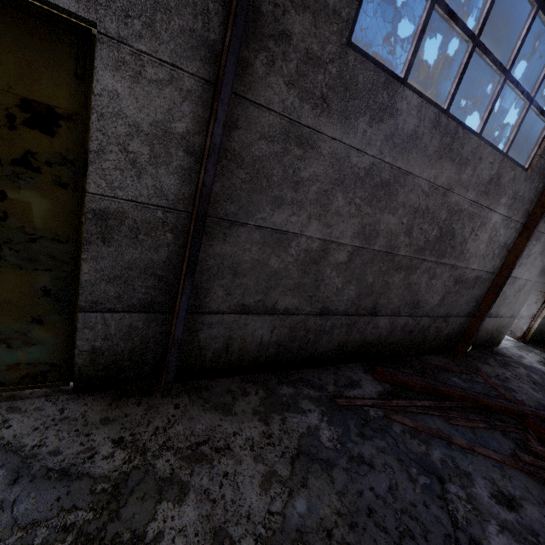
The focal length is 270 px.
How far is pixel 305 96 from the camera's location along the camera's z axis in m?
3.22

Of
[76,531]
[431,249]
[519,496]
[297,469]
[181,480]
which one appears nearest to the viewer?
[76,531]

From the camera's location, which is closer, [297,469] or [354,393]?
[297,469]

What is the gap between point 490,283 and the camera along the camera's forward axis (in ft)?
23.8

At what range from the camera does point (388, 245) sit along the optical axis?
4.90 meters

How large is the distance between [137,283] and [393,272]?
175 inches

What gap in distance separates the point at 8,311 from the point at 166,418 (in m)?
2.14

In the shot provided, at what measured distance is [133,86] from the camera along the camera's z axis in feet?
8.22

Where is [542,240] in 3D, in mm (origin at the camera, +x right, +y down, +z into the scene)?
(7549, -894, 7633)

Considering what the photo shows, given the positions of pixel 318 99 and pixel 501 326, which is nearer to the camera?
pixel 318 99

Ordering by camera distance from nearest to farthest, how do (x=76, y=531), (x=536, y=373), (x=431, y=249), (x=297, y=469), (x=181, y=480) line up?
1. (x=76, y=531)
2. (x=181, y=480)
3. (x=297, y=469)
4. (x=431, y=249)
5. (x=536, y=373)

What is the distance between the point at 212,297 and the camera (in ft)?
12.2

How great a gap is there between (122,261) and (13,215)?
103 cm

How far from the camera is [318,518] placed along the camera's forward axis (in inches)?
112

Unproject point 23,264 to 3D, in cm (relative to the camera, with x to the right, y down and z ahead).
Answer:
(-260, -8, 284)

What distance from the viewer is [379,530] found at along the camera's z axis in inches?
114

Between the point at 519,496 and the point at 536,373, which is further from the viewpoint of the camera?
the point at 536,373

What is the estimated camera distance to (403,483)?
350 centimetres

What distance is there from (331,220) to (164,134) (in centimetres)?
248

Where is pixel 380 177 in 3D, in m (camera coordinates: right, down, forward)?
(1.66, -1.46, 4.20)

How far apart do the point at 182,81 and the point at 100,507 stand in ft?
13.2

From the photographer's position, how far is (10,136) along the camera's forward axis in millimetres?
2439

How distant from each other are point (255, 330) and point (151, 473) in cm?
212
